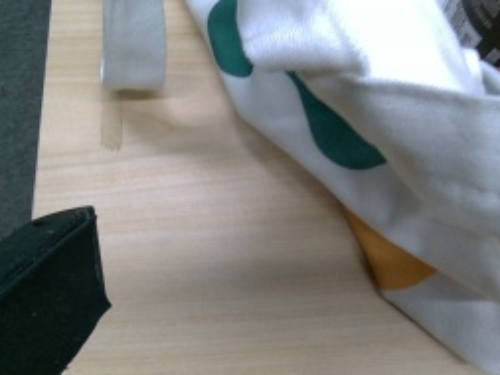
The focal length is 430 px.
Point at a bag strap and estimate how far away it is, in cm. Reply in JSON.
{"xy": [133, 34], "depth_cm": 15.5}
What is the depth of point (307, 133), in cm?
16.7
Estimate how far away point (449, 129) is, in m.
0.099
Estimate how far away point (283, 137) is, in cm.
17.4
